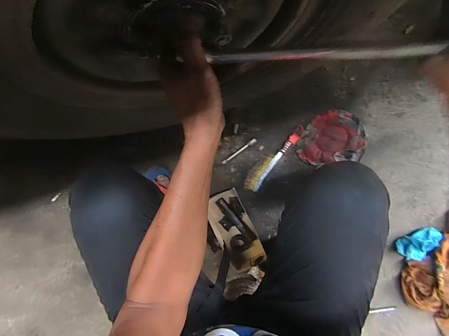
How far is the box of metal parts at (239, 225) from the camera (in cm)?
74.6
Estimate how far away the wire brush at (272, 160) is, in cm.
73.9
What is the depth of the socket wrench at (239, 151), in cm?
75.4
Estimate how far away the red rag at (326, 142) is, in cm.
71.3
